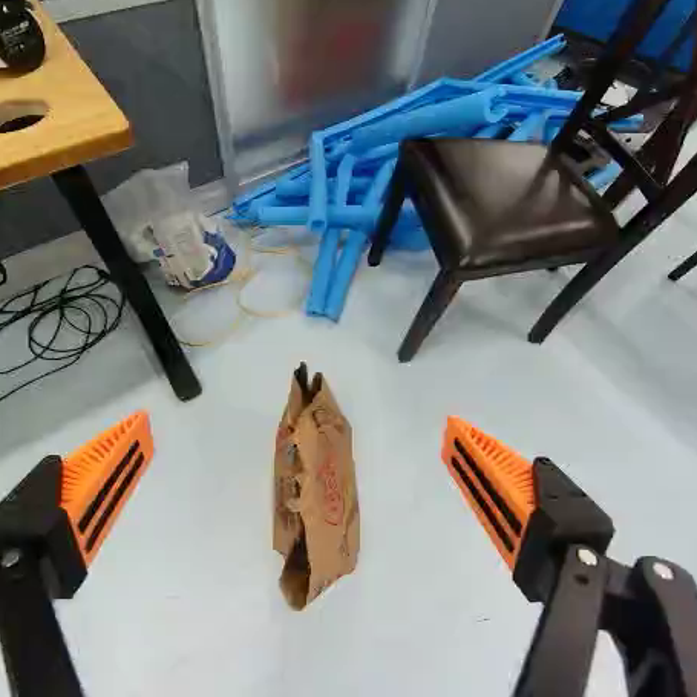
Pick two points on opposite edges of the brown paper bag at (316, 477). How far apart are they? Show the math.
Real span ≈ 35.0 cm
Opposite edges: (316, 374), (316, 596)
Apparent span = 596 - 374 = 222 px
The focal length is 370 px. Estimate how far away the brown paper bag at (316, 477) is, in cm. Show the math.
Distance = focal length · real span / apparent span = 370 · 35.0 / 222 = 58.3 cm
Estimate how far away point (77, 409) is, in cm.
97.5
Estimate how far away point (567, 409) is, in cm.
101.5
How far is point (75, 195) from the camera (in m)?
0.615
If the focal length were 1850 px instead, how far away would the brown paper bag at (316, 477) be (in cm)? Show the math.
Distance = focal length · real span / apparent span = 1850 · 35.0 / 222 = 291.7 cm
